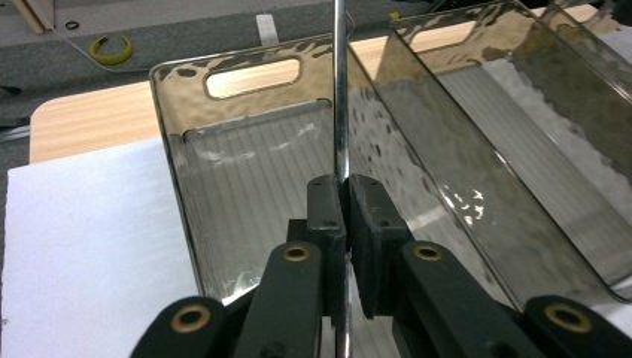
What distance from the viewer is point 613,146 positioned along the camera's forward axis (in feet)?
0.93

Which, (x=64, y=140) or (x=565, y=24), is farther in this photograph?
(x=565, y=24)

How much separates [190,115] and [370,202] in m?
0.24

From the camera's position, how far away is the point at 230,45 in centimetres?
135.6

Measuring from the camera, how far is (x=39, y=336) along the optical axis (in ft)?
0.67

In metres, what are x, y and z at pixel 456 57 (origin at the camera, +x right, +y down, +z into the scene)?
(0.163, -0.138, 0.367)

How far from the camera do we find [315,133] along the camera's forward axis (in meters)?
0.31

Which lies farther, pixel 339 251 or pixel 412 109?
pixel 412 109

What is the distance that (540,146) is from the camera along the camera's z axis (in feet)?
1.07

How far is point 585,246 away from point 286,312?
0.33 metres

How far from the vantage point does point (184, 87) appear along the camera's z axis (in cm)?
25.7

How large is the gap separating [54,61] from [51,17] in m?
0.27

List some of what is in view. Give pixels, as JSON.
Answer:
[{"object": "thin metal chopstick", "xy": [340, 90]}]

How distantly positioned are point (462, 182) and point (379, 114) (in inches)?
3.57

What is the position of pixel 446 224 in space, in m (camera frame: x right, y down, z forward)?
(0.084, 0.029, 0.206)

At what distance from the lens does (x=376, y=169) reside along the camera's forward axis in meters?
0.28

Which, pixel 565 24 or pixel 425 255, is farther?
pixel 565 24

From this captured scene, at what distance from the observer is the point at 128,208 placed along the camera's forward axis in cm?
25.4
